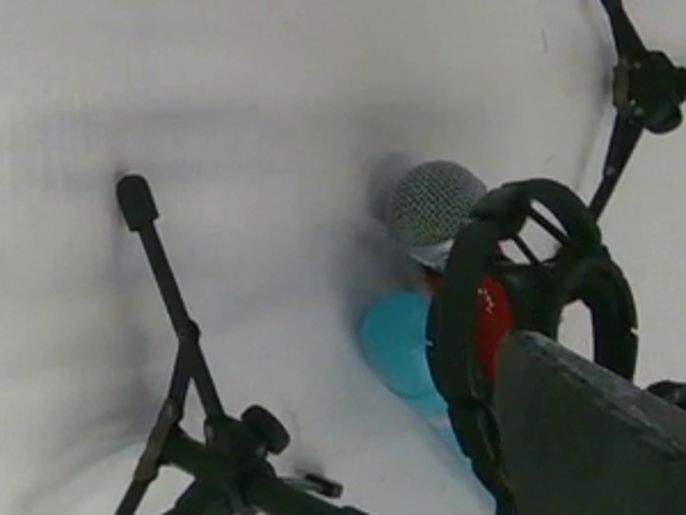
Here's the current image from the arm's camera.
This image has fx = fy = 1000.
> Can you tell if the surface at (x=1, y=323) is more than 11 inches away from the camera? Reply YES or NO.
YES.
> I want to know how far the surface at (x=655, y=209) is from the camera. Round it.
About 27 inches from the camera.
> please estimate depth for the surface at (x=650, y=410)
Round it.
It's about 4 inches away.
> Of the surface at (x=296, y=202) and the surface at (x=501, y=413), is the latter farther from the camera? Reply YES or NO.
NO.
